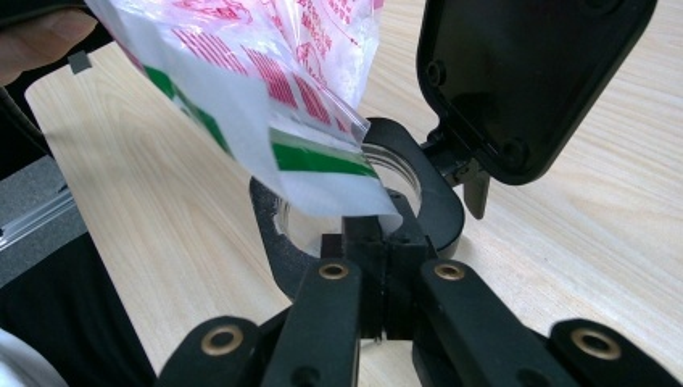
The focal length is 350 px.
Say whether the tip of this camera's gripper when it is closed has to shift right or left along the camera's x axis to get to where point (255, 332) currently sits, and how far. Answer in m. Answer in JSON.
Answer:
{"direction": "left", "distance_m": 0.023}

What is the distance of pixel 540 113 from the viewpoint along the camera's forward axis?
99mm

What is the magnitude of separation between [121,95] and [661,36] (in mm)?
493

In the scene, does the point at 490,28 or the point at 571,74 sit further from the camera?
the point at 490,28

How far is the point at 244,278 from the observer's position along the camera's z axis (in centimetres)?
21.6

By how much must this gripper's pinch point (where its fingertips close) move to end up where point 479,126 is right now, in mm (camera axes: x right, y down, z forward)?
(41, -31, 15)

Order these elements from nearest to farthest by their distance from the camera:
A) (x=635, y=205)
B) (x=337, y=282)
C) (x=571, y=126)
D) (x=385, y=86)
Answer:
(x=337, y=282) < (x=571, y=126) < (x=635, y=205) < (x=385, y=86)

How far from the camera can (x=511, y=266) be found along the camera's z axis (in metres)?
0.194

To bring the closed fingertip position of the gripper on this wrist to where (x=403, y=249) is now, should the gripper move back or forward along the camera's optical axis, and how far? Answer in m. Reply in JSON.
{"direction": "back", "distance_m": 0.033}

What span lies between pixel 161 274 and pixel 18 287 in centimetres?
24.6

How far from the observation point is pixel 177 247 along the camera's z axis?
23.8cm

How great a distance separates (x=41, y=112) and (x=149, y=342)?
31.1 centimetres

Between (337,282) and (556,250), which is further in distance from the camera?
(556,250)

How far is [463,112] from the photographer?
0.134 m

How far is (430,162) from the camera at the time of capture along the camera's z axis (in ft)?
0.472

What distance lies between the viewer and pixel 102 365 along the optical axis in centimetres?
28.9

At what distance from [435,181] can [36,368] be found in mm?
332

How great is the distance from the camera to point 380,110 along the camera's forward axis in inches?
11.19

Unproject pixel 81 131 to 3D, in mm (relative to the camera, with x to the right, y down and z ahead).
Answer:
(-249, -59, 333)

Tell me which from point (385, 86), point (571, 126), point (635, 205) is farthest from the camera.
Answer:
point (385, 86)

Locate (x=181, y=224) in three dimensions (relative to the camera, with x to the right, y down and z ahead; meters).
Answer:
(-0.114, 0.023, 0.249)

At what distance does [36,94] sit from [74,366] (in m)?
0.297

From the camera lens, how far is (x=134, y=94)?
356mm

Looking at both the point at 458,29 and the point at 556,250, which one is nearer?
the point at 458,29

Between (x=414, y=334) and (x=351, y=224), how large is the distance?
29mm

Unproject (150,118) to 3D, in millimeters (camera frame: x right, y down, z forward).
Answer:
(-179, -70, 328)

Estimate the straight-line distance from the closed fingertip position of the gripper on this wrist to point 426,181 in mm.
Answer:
35
